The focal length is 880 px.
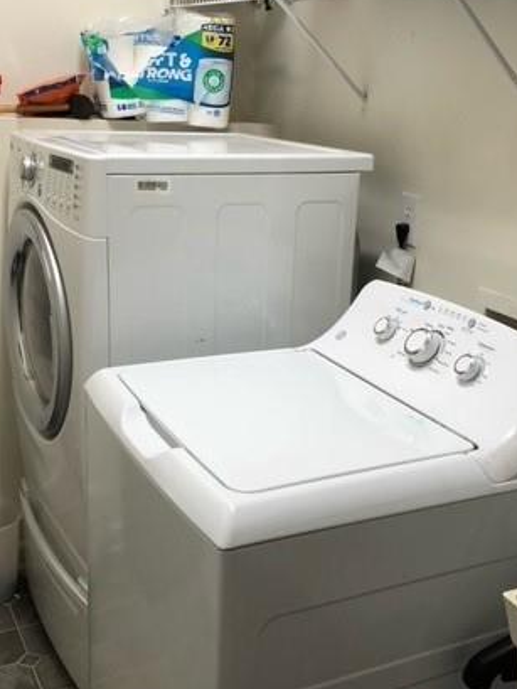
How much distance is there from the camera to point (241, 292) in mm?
1786

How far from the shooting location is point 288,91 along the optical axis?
2.48 m

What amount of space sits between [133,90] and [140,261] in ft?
2.45

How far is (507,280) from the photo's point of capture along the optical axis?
1.72 m

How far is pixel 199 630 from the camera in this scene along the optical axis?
1.11 metres

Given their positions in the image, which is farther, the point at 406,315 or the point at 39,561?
the point at 39,561

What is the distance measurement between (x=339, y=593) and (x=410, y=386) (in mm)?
423

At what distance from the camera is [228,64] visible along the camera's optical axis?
2.25m

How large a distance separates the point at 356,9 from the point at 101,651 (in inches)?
60.9

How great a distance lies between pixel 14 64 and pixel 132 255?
0.99m

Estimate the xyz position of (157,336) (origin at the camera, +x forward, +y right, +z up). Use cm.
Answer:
(171, -20, 2)

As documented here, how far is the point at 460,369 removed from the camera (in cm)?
138

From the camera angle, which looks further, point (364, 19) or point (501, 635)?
point (364, 19)

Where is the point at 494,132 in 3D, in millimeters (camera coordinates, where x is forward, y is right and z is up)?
(1719, 462, 415)

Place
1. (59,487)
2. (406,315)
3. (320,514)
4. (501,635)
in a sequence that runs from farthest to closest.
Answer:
(59,487) → (406,315) → (501,635) → (320,514)

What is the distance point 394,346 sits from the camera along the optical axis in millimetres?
1526

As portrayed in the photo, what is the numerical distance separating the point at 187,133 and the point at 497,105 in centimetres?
85

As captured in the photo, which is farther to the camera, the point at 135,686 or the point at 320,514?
the point at 135,686

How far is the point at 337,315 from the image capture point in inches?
76.4

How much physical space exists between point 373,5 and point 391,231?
20.8 inches

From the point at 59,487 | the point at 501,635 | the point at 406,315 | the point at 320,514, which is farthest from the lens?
the point at 59,487

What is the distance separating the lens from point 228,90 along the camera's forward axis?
228cm

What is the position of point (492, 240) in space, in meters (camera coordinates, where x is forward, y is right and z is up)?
(1.75, 0.47, 0.21)
